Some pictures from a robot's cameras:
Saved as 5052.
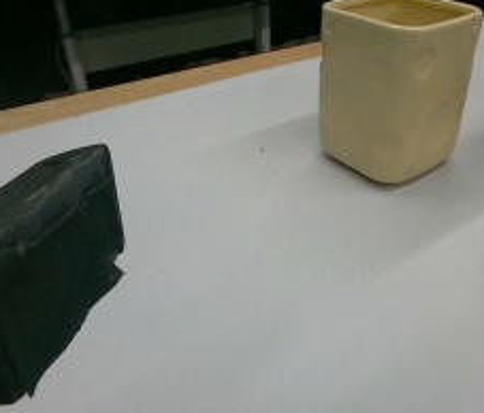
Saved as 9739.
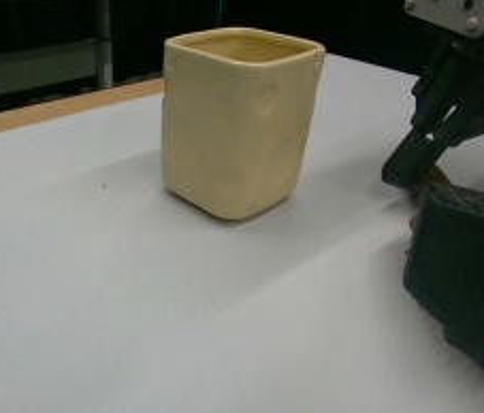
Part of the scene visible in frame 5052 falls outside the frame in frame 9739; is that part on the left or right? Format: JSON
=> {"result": "left"}
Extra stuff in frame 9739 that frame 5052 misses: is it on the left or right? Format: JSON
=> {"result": "right"}
